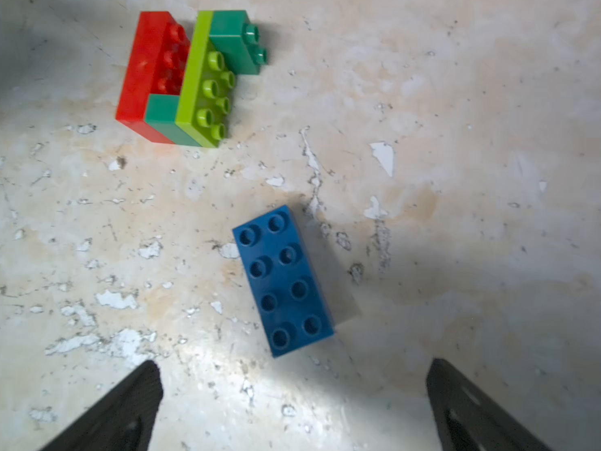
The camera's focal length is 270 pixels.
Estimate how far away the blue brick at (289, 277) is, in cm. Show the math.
Actual span: about 3.1 cm
Opposite edges: (252, 291), (312, 269)
Apparent span = sqrt((312 - 252)^2 + (291 - 269)^2) = 64 px
Depth = focal length * actual span / apparent span = 270 * 3.1 / 64 = 13.1 cm
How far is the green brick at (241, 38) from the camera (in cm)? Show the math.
Actual span: about 2.4 cm
Opposite edges: (222, 52), (257, 28)
Apparent span = sqrt((257 - 222)^2 + (52 - 28)^2) = 42 px
Depth = focal length * actual span / apparent span = 270 * 2.4 / 42 = 15.4 cm
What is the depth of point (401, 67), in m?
0.158
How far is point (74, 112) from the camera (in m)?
0.200
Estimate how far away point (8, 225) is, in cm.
19.7
